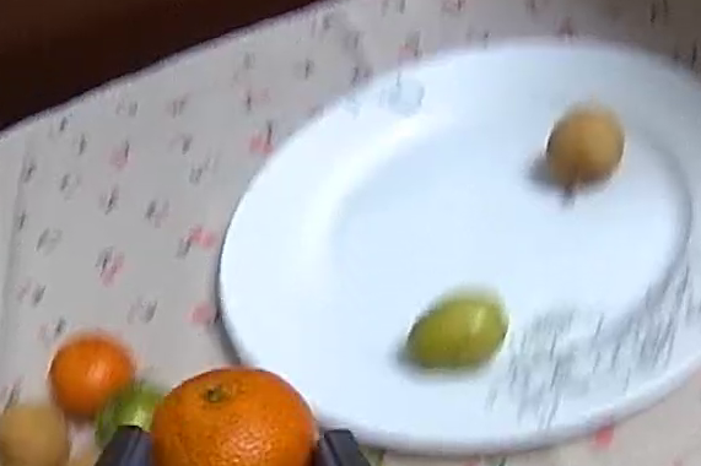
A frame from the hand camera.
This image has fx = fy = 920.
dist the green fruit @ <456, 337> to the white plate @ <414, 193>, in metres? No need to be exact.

Just about 0.09 m.

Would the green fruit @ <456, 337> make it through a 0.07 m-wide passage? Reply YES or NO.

YES

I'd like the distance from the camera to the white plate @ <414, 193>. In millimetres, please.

About 354 mm from the camera.

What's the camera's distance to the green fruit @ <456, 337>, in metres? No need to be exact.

It's 0.27 m away.

